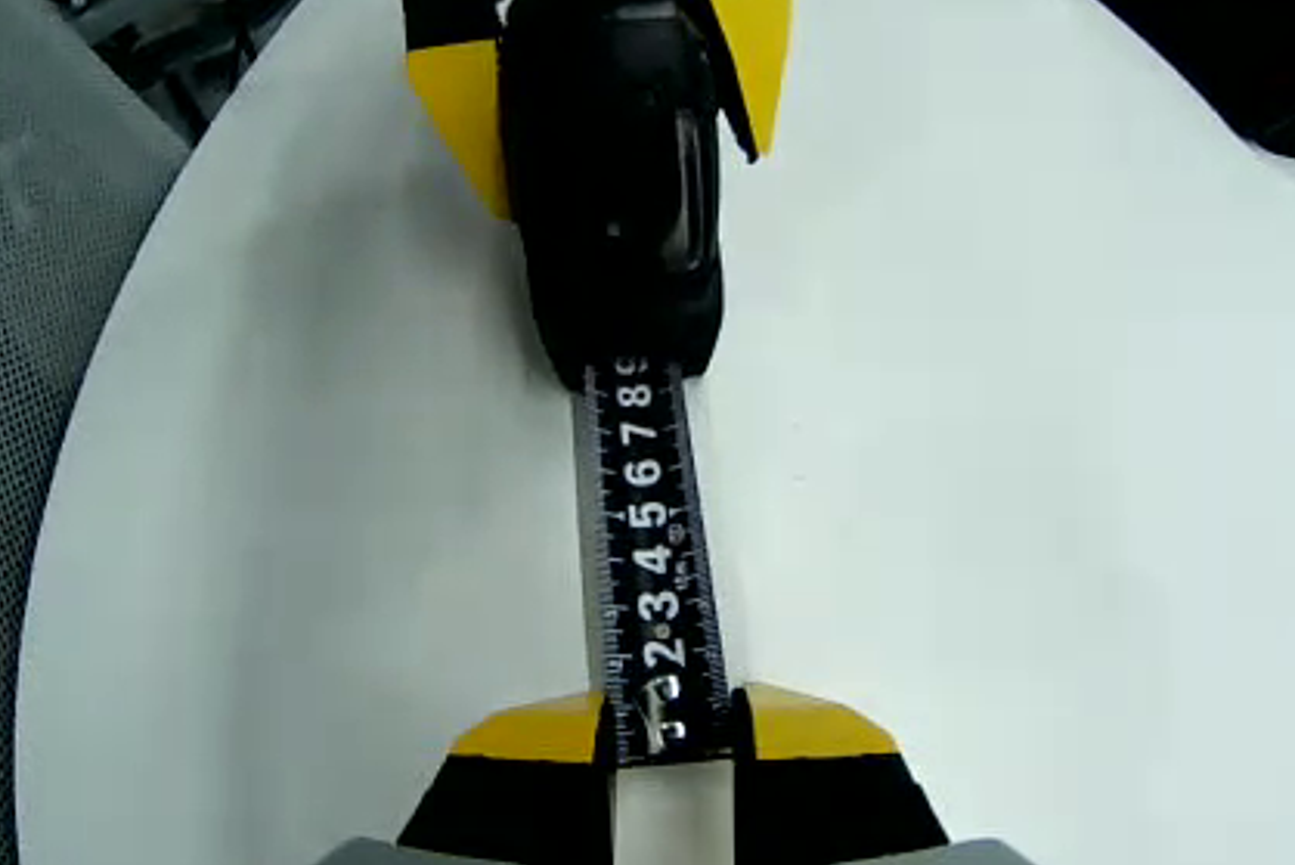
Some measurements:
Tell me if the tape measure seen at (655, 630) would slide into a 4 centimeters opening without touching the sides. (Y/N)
Y

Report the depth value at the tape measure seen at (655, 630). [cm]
about 12.4 centimeters

